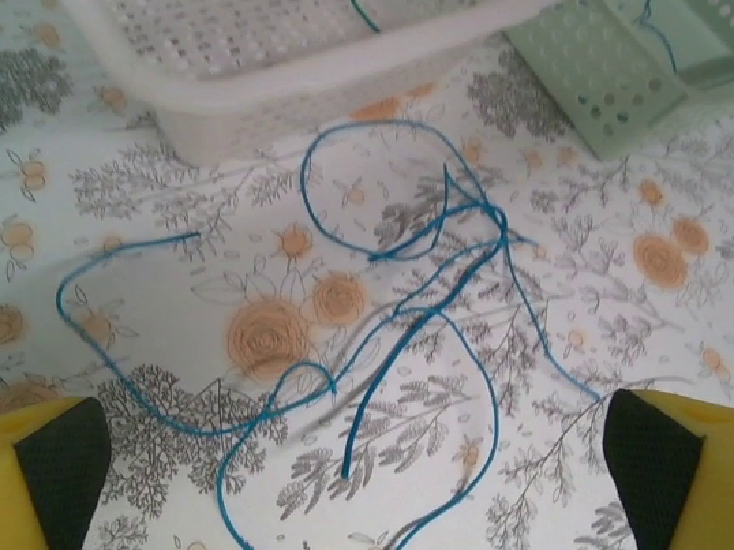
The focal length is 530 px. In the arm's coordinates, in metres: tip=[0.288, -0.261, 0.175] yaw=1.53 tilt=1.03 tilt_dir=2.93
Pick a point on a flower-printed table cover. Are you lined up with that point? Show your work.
Flower-printed table cover: pixel (36, 168)
Where the gripper would land if it went straight down: (255, 495)
Error right in the image ≈ -0.123 m
Error up in the image ≈ 0.145 m
Image right, in the arm's axes = (cos(yaw), sin(yaw)) = (cos(1.53), sin(1.53)) = (0.041, 0.999)
Image up, in the arm's axes = (-sin(yaw), cos(yaw)) = (-0.999, 0.041)
Move = error right × image right + error up × image up = -0.123 × (0.041, 0.999) + 0.145 × (-0.999, 0.041) = (-0.150, -0.117) m
Target = tip + move = (0.288, -0.261) + (-0.150, -0.117) = (0.138, -0.378) m
Distance to move = √((-0.150)² + (-0.117)²) = 0.190 m
Lined up (within 0.02 m)? 0.190 ≥ 0.02, so no
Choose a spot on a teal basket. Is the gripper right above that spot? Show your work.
Teal basket: pixel (628, 85)
Where the gripper would land if it went straight down: (255, 495)
Error right in the image ≈ 0.209 m
Error up in the image ≈ 0.229 m
Image right, in the arm's axes = (cos(yaw), sin(yaw)) = (cos(1.53), sin(1.53)) = (0.041, 0.999)
Image up, in the arm's axes = (-sin(yaw), cos(yaw)) = (-0.999, 0.041)
Move = error right × image right + error up × image up = 0.209 × (0.041, 0.999) + 0.229 × (-0.999, 0.041) = (-0.220, 0.218) m
Target = tip + move = (0.288, -0.261) + (-0.220, 0.218) = (0.068, -0.043) m
Distance to move = √((-0.220)² + 0.218²) = 0.310 m
Lined up (within 0.02 m)? 0.310 ≥ 0.02, so no
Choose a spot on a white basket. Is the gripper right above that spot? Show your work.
White basket: pixel (209, 3)
Where the gripper would land if it went straight down: (255, 495)
Error right in the image ≈ -0.055 m
Error up in the image ≈ 0.284 m
Image right, in the arm's axes = (cos(yaw), sin(yaw)) = (cos(1.53), sin(1.53)) = (0.041, 0.999)
Image up, in the arm's axes = (-sin(yaw), cos(yaw)) = (-0.999, 0.041)
Move = error right × image right + error up × image up = -0.055 × (0.041, 0.999) + 0.284 × (-0.999, 0.041) = (-0.286, -0.043) m
Target = tip + move = (0.288, -0.261) + (-0.286, -0.043) = (0.002, -0.304) m
Distance to move = √((-0.286)² + (-0.043)²) = 0.289 m
Lined up (within 0.02 m)? 0.289 ≥ 0.02, so no
